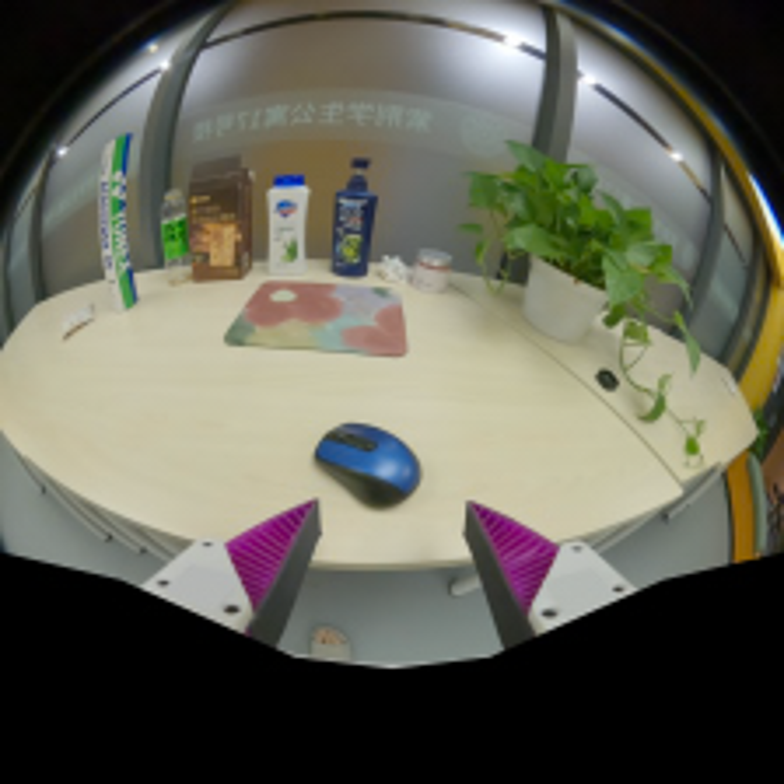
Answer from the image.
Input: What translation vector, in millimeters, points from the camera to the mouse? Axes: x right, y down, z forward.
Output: -15, 56, 233
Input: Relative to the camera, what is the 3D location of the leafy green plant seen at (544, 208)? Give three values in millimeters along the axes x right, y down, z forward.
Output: 249, -300, 389
